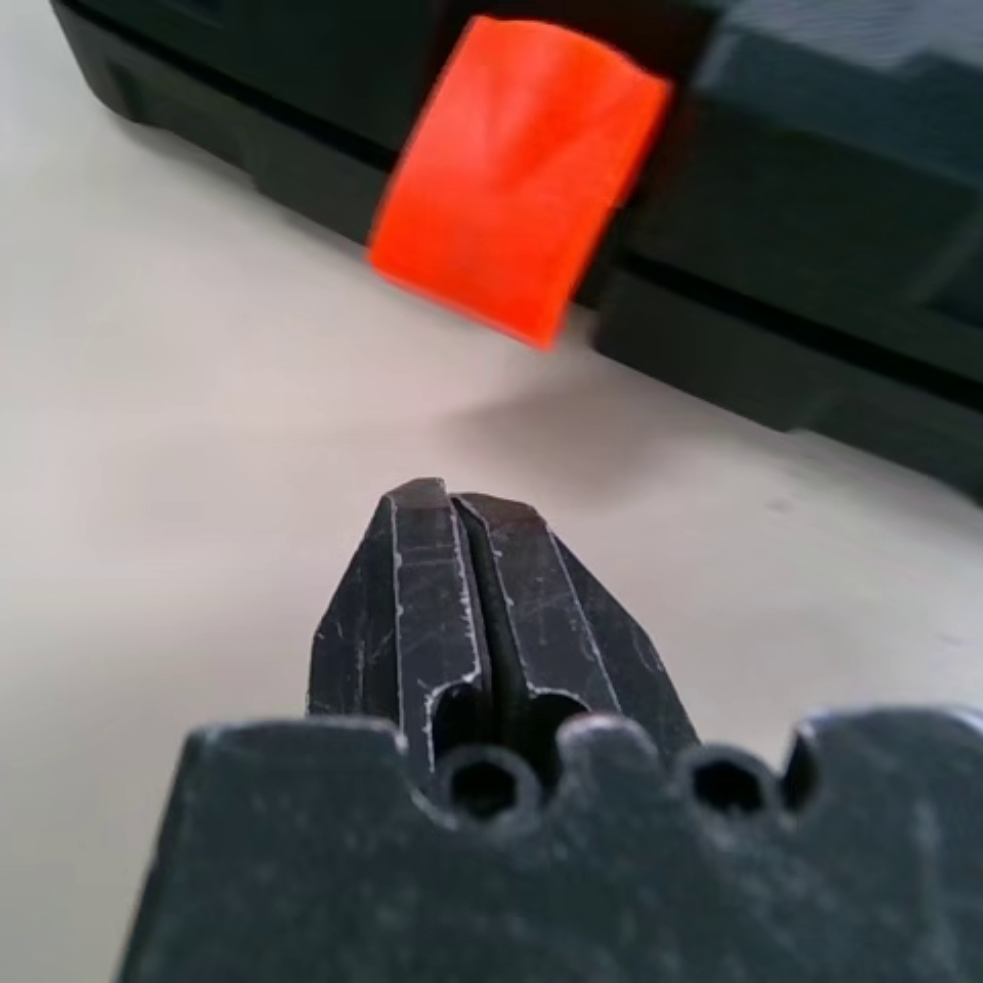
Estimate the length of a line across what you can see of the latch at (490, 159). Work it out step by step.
Actual span ~ 2.8 cm
Opposite edges: (415, 123), (611, 216)
Apparent span = sqrt((611 - 415)**2 + (216 - 123)**2) = 217 px
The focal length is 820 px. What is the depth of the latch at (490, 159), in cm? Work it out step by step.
Distance from the camera = focal length * actual span / apparent span = 820 * 2.8 / 217 = 10.6 cm
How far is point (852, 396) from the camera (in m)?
0.124
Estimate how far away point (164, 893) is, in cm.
4.4
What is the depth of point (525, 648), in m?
0.067
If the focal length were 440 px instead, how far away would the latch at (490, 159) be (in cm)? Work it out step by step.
Distance from the camera = focal length * actual span / apparent span = 440 * 2.8 / 217 = 5.7 cm
